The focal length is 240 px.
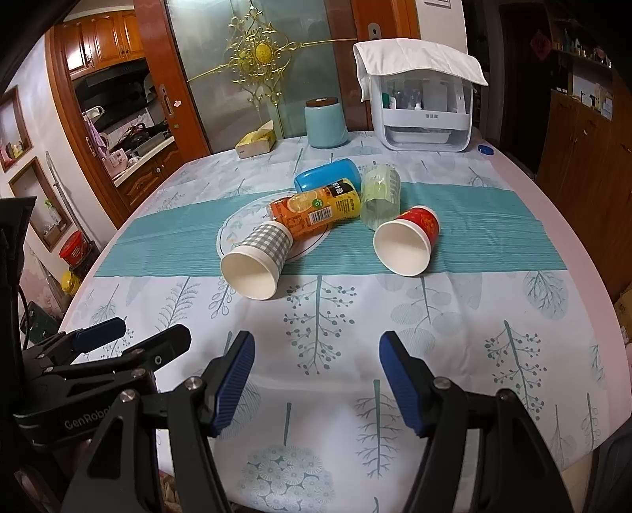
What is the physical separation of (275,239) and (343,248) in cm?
9.7

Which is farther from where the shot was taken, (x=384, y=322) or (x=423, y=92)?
(x=423, y=92)

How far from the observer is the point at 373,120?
55.3 cm

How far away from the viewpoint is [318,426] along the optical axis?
0.185 m

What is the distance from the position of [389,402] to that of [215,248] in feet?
1.114

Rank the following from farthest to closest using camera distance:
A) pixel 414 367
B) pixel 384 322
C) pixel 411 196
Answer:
1. pixel 411 196
2. pixel 384 322
3. pixel 414 367

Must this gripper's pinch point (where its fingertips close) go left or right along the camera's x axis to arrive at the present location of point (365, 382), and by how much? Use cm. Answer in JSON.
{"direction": "right", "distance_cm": 4.5}

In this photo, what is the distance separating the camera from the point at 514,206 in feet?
1.100

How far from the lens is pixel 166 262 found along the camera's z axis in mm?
380

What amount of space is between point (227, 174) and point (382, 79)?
0.464 metres

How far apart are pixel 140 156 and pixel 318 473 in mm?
1922

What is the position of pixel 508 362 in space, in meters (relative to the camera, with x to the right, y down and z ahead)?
(0.201, 0.095, 0.181)

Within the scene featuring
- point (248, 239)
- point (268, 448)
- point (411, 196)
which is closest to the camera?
point (268, 448)

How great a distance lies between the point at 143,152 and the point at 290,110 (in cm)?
133.3

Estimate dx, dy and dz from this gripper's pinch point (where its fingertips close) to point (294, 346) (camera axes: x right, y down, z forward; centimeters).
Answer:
(-2.4, 4.2, 11.5)

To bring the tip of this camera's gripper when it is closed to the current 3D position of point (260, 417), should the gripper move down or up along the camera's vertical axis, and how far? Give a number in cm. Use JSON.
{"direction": "down", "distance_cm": 10.3}

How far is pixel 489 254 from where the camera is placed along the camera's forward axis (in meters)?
0.277

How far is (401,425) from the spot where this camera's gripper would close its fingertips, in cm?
13.1

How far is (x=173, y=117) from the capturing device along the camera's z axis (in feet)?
2.196

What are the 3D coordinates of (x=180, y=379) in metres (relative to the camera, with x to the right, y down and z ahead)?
(-0.159, 0.126, 0.230)

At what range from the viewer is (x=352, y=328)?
9.75 inches

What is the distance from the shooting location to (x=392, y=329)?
238mm

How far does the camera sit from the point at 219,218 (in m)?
0.438

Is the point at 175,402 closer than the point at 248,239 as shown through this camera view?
Yes

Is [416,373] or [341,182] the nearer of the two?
[416,373]

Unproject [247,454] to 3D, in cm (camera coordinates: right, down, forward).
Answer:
(-6.4, 17.0, 17.2)

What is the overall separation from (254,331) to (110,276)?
41.7 centimetres
